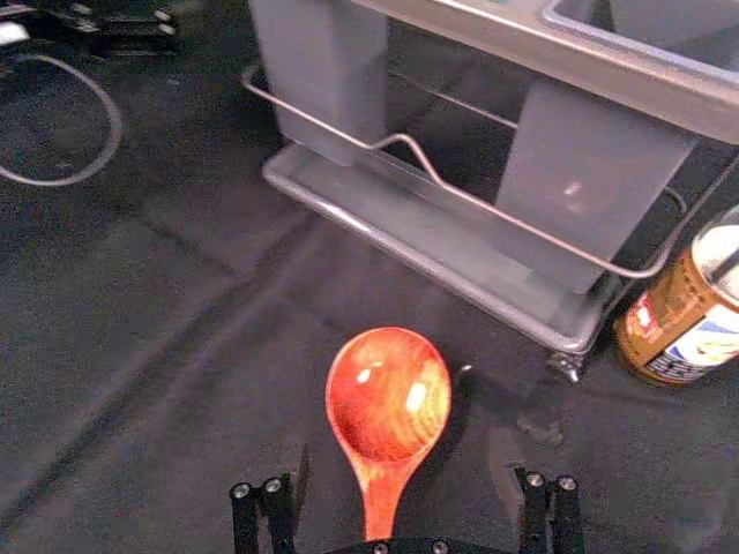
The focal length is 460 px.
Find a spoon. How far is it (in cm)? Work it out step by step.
Pixel: (388, 389)
Opposite edges: (341, 445), (448, 412)
Apparent size = √((448 − 341)² + (445 − 412)²) = 112 px
Physical size ≈ 5.4 cm
Distance = focal length × physical size / apparent size = 460 × 5.4 / 112 = 22.2 cm
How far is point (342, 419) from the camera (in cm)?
22.5
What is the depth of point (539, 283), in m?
0.272
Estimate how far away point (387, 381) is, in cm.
23.3
